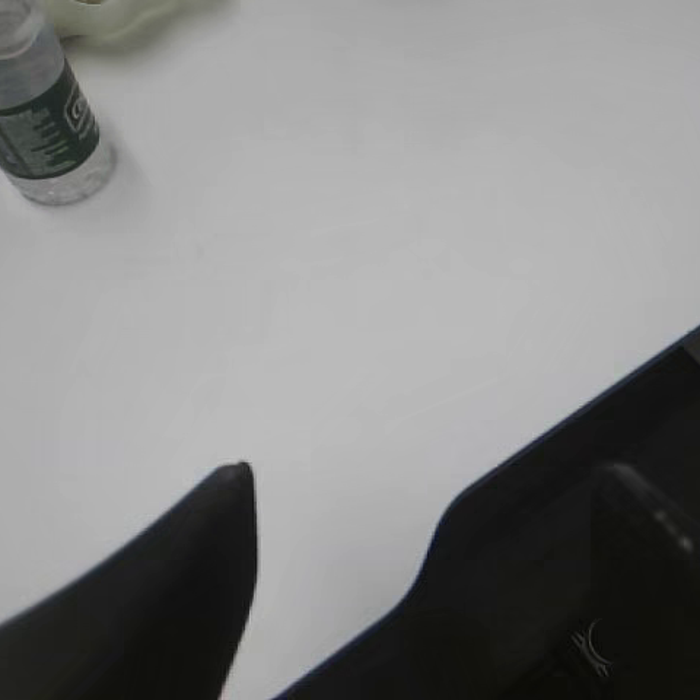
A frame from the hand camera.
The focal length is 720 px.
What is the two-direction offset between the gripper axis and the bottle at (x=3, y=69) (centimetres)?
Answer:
Move 19.4 centimetres to the left and 6.3 centimetres up.
